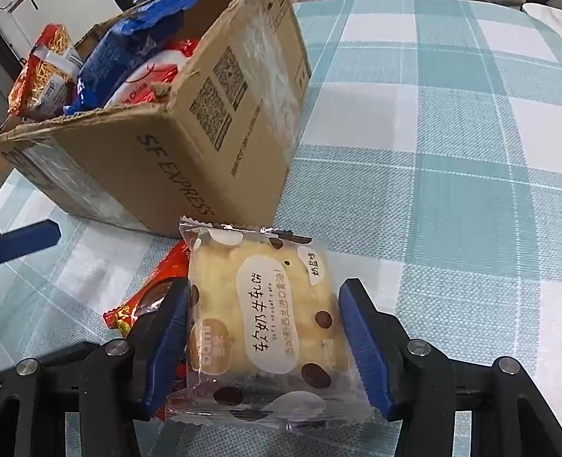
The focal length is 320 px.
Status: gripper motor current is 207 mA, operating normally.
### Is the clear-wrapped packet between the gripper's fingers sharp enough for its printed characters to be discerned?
Yes, the packet is in reasonably clear focus and its printed characters can be discerned.

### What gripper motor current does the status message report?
The reported gripper motor current is 207 mA.

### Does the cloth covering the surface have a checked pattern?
Yes, it does.

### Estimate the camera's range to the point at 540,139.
Maybe 17.1 cm.

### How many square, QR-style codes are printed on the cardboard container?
Two codes.

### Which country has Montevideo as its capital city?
Montevideo is the capital city of Uruguay.

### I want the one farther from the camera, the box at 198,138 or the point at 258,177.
The farther one is the point at 258,177.

